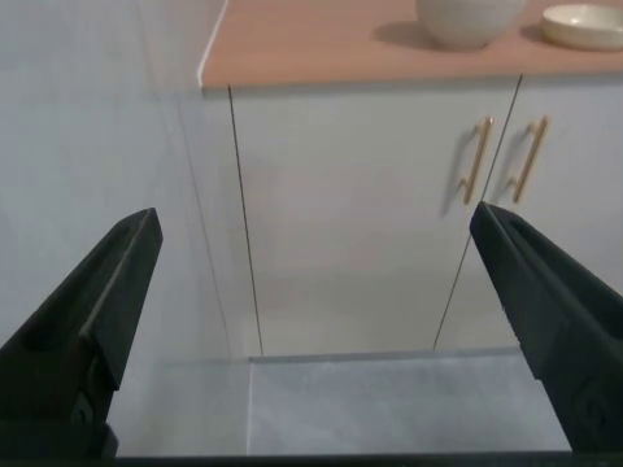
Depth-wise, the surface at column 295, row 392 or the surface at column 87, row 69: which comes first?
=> the surface at column 87, row 69
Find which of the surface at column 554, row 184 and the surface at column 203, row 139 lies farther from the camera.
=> the surface at column 554, row 184
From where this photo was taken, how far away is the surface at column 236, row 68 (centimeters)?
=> 52.7 centimetres
